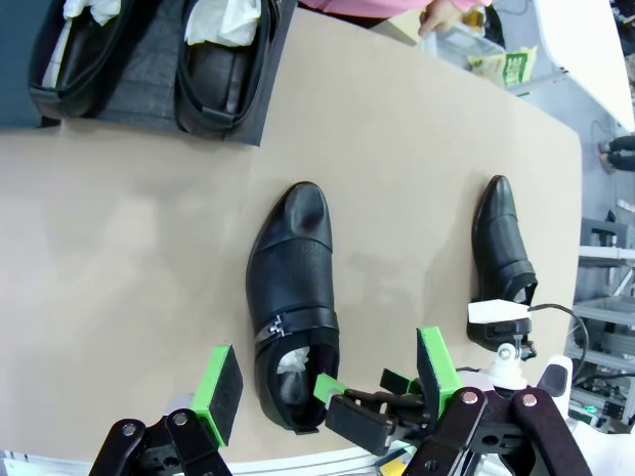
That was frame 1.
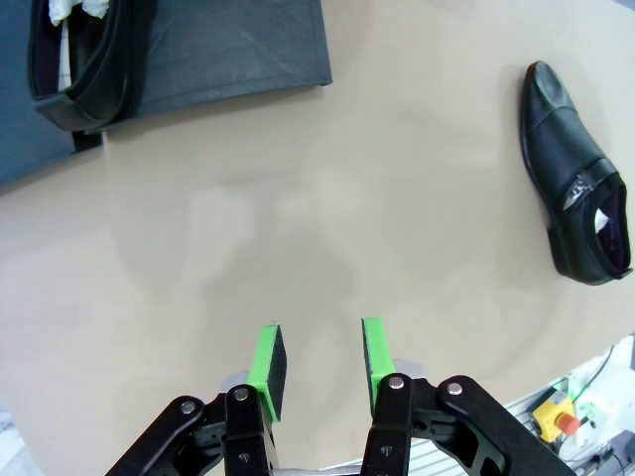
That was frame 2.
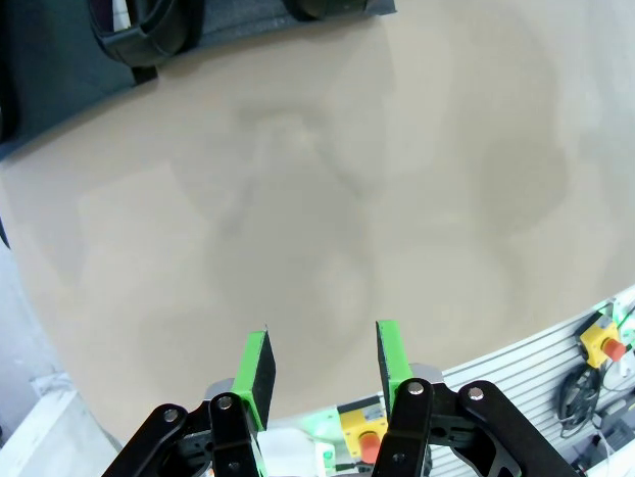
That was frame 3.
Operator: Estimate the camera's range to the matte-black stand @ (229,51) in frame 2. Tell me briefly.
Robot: About 253 mm.
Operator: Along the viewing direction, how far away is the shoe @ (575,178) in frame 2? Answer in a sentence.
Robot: It's about 318 mm away.
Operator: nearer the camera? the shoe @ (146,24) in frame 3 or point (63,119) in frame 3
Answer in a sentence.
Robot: The shoe @ (146,24) in frame 3 is closest.
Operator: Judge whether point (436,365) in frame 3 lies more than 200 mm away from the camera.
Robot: Yes
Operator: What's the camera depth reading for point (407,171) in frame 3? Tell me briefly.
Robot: Maybe 359 mm.
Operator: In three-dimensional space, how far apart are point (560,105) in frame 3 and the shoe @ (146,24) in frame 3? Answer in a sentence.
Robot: That's roughly 425 mm.
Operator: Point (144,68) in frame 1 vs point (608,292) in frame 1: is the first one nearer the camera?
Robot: Yes
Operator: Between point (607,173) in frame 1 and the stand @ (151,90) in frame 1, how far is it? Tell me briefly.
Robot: Straight line: 3506 mm.
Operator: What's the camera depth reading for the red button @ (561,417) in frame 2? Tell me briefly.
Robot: 503 mm, roughly.
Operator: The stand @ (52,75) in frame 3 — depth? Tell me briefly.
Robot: Estimated at 240 mm.
